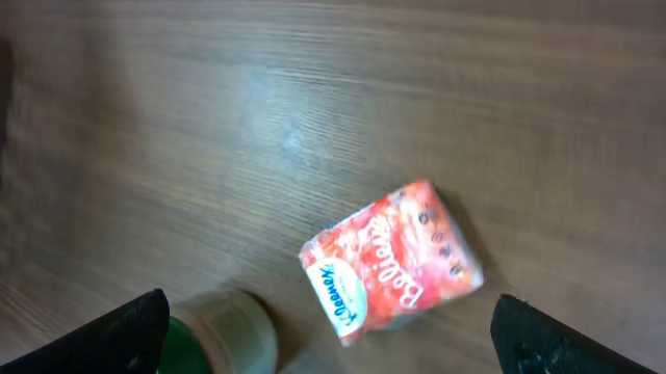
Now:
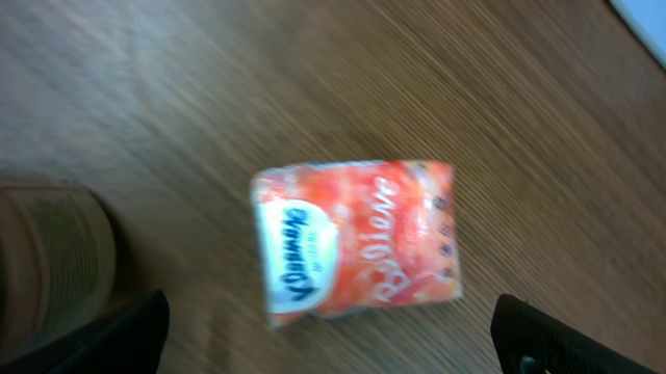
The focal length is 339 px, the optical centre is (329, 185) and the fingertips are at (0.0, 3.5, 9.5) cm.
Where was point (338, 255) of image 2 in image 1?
[362, 286]
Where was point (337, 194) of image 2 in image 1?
[347, 244]
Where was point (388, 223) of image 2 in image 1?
[389, 250]
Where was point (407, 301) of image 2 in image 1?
[432, 302]
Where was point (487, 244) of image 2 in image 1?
[526, 217]
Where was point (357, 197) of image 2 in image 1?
[360, 240]
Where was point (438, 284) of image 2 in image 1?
[453, 281]
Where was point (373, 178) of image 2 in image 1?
[367, 221]
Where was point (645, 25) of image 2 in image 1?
out of view
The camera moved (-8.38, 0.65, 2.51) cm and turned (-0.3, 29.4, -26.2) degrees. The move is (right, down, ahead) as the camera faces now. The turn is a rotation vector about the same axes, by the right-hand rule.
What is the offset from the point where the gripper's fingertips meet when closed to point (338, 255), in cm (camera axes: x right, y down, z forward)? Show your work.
Match in image 1: (362, 286)
Lens distortion: small
Corrected for the turn = (362, 286) rotated by (0.3, -29.4, 26.2) degrees = (129, 258)
Disparity in x = 129 - 338 = -209 px
Pixels from centre = 129 - 329 = -200 px
Depth = (focal length * move right - pixels from centre * move ahead) / disparity = (339 * (-8.38) - (-200) * 2.51) / (-209) = (-2840.82 - (-502)) / (-209) = -2338.82 / (-209) = 11.2 cm
Right of the camera = (x - centre x) * depth / focal length = (338 - 329) * 11.2 / 339 = 0.3 cm
Down from the camera = (y - centre y) * depth / focal length = (255 - 185) * 11.2 / 339 = 2.3 cm
Offset = (right, down, depth) - fingertips = (0.3, 2.3, 11.2) - (0.0, 3.5, 9.5) = (0.3, -1.2, 1.7) cm
Is that point where the fingertips would close? no
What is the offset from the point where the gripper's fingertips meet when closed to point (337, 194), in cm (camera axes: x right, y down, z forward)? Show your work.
Match in image 1: (347, 244)
Lens distortion: small
Corrected for the turn = (347, 244) rotated by (0.3, -29.4, 26.2) degrees = (134, 209)
Disparity in x = 134 - 337 = -203 px
Pixels from centre = 134 - 329 = -195 px
Depth = (focal length * move right - pixels from centre * move ahead) / disparity = (339 * (-8.38) - (-195) * 2.51) / (-203) = (-2840.82 - (-489.45)) / (-203) = -2351.37 / (-203) = 11.6 cm
Right of the camera = (x - centre x) * depth / focal length = (337 - 329) * 11.6 / 339 = 0.3 cm
Down from the camera = (y - centre y) * depth / focal length = (194 - 185) * 11.6 / 339 = 0.3 cm
Offset = (right, down, depth) - fingertips = (0.3, 0.3, 11.6) - (0.0, 3.5, 9.5) = (0.3, -3.2, 2.1) cm
Is that point where the fingertips would close? no
